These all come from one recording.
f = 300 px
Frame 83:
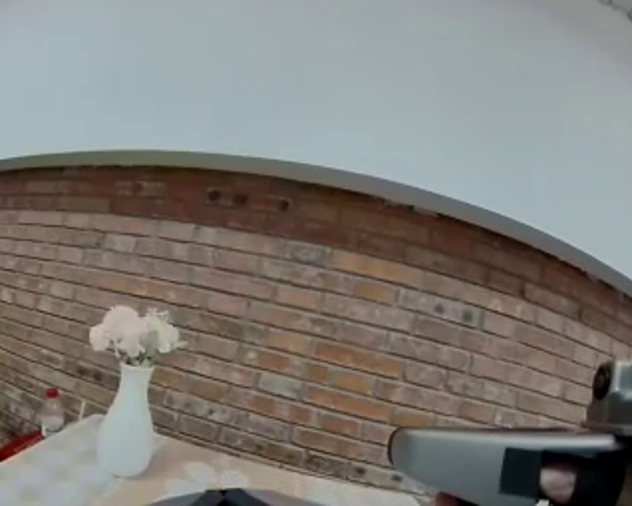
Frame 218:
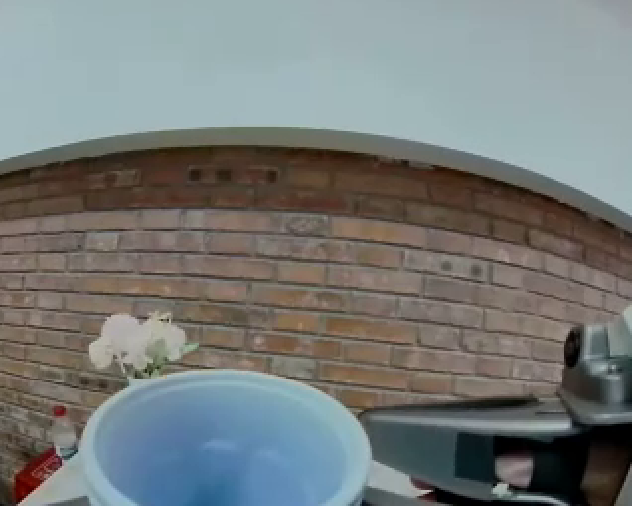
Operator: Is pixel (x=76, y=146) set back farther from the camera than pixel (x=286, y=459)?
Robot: Yep.
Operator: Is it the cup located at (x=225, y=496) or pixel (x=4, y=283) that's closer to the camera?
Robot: The cup located at (x=225, y=496).
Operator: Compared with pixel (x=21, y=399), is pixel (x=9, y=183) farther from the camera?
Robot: Yep.
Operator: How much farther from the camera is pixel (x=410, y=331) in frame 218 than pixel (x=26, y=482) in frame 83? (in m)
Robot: 0.551 metres.
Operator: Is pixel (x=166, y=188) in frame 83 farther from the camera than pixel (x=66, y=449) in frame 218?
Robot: Yep.
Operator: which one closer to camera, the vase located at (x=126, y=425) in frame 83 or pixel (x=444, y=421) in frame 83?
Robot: The vase located at (x=126, y=425) in frame 83.
